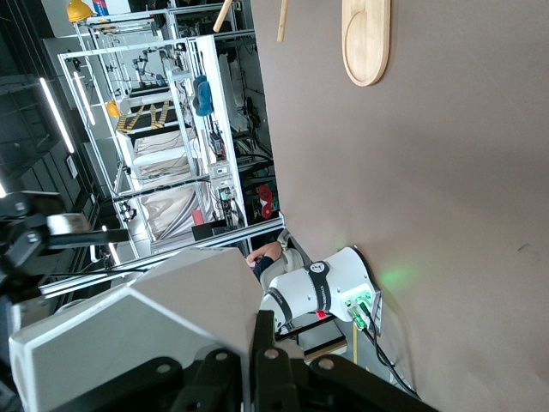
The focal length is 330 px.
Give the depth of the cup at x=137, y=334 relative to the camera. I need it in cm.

It's about 15 cm away.

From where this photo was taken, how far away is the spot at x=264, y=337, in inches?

The spot at x=264, y=337 sits about 5 in away.

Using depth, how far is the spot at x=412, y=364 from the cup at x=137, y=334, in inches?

It comes to 33 in.

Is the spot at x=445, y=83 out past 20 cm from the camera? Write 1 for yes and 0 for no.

1

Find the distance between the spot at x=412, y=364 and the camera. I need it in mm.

That's 824 mm.

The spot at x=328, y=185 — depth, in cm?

It's about 103 cm away.

